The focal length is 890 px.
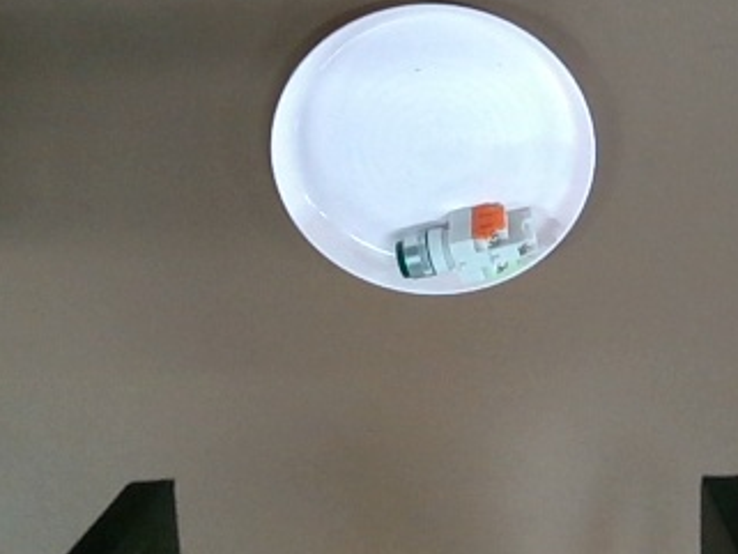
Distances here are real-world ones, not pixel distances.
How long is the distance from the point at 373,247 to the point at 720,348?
0.796 ft

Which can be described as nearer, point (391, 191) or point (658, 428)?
point (391, 191)

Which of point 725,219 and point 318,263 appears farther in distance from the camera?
point 318,263

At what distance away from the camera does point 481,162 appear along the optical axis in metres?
0.519

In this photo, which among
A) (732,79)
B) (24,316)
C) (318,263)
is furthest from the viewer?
(24,316)

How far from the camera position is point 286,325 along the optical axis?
1.978 feet

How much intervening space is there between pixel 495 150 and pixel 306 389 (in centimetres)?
22.1

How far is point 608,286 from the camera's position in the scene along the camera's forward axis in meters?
0.561

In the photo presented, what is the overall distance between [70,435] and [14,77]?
26.8cm

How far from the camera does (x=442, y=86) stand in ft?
1.624

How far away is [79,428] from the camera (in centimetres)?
67.0

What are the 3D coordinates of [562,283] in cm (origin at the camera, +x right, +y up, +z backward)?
(12.4, -0.5, -56.5)

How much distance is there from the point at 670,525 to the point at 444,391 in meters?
0.214

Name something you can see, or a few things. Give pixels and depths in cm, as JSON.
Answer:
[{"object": "pink plate", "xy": [424, 111], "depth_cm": 50.5}, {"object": "green cap", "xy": [458, 242], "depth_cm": 51.9}]

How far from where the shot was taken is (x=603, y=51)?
1.563 ft

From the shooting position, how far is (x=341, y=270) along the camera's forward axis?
57.5 cm

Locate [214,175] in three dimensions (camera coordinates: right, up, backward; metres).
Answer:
(-0.091, 0.061, -0.547)

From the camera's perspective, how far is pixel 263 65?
505 millimetres
